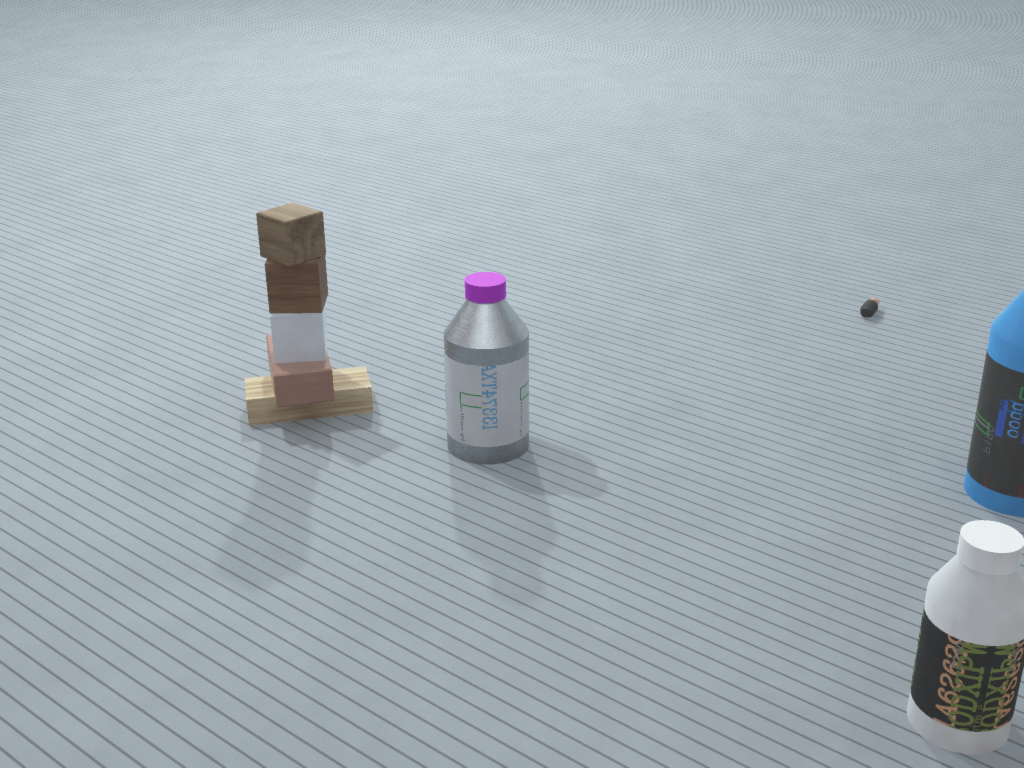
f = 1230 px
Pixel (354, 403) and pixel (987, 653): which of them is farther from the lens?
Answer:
pixel (354, 403)
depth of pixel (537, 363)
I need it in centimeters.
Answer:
108.3 centimetres
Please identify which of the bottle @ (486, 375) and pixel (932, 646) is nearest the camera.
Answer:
pixel (932, 646)
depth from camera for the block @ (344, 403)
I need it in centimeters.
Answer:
99.1 centimetres
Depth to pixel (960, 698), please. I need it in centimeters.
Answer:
62.7 centimetres
